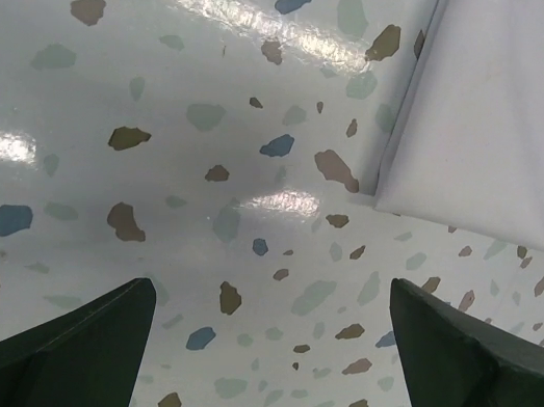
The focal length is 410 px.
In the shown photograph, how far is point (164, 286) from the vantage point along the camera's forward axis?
187 millimetres

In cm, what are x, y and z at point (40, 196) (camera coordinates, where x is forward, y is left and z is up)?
(15.7, 8.8, 0.2)

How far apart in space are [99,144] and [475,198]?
0.591ft

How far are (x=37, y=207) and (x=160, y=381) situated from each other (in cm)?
10.6

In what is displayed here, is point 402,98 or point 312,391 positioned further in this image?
point 312,391

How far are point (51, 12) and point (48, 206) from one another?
0.068 m

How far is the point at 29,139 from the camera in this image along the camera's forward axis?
5.89 inches

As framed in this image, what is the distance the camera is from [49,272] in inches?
6.62

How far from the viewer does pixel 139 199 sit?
0.170 m

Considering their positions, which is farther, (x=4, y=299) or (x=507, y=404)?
(x=4, y=299)

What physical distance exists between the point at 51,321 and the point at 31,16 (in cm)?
10.0

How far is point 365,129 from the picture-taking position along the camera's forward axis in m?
0.191

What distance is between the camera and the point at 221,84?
0.164m

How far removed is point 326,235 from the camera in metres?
0.206

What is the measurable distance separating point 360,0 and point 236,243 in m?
0.118

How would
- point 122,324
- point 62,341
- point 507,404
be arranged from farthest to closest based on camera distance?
1. point 122,324
2. point 62,341
3. point 507,404

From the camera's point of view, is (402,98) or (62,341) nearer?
(62,341)

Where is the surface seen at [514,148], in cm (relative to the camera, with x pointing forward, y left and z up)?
(20.5, -12.7, 2.9)

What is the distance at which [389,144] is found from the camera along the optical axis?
0.198 metres

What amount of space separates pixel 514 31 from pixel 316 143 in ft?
0.377

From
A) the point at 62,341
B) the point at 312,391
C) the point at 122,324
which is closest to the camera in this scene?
the point at 62,341

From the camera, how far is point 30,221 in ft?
0.523

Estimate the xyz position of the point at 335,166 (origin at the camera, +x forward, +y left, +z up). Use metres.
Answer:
(0.193, -0.030, 0.017)
